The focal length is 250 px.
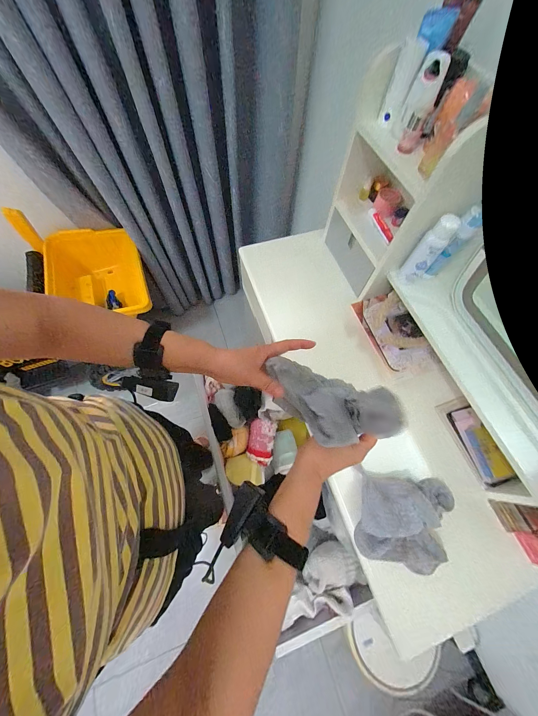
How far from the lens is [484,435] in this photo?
0.49 meters

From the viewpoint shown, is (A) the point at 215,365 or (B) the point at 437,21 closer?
(A) the point at 215,365

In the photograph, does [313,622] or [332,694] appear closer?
[313,622]

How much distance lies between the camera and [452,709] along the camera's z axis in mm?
773

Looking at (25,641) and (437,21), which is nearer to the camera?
(25,641)

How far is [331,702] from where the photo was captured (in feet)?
2.98

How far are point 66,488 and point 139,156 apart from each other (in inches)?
39.01

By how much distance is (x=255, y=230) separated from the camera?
1.22 meters

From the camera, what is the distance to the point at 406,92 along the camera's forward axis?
411mm

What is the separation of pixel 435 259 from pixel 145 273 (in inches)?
47.24

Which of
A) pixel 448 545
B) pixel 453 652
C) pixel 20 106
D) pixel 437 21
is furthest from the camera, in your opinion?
pixel 453 652

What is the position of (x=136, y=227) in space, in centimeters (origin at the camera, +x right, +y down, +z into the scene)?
(-54.4, -53.4, 100.5)

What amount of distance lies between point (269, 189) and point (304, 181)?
171 millimetres

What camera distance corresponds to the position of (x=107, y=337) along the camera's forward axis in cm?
31.8

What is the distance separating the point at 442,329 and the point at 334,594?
0.58m

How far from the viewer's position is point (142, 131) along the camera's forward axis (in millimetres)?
723

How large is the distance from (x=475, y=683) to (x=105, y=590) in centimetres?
135.5

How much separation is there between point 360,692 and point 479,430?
1145mm

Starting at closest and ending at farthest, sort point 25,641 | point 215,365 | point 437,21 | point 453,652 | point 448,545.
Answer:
point 25,641, point 215,365, point 437,21, point 448,545, point 453,652

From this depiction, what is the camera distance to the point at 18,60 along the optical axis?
1.783ft

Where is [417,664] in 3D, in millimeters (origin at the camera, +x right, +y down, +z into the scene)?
(479, 992, 793)

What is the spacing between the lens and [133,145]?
75.3cm

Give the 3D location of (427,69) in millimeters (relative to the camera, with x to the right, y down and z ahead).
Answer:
(242, -441, 374)
